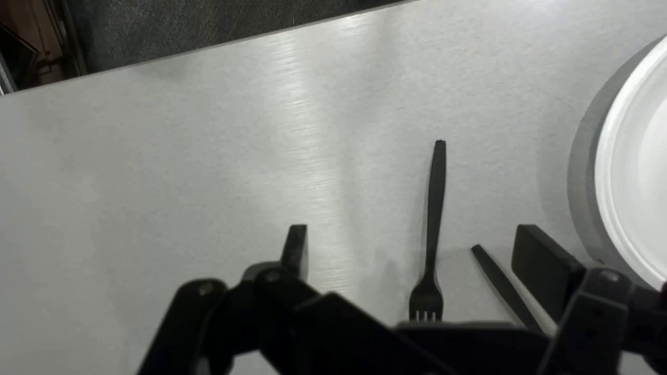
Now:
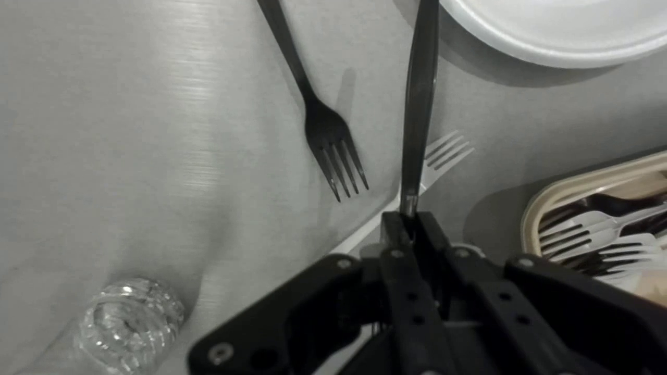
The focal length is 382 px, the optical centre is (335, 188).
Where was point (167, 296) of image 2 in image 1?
out of view
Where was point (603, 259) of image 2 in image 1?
out of view
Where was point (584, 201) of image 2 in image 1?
out of view
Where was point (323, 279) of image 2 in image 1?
on the gripper
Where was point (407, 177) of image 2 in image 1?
moved
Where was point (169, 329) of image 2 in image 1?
out of view
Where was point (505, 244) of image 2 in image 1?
out of view
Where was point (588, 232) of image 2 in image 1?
out of view
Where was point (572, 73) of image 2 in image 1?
out of view
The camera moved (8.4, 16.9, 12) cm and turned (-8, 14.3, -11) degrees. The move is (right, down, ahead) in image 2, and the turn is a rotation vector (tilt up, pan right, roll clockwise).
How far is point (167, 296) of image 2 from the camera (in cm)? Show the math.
Same point in image 1: out of view, so can't triangulate
Depth ≈ 27.0 cm
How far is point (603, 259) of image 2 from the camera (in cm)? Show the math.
Same point in image 1: out of view, so can't triangulate
Depth ≈ 25.0 cm
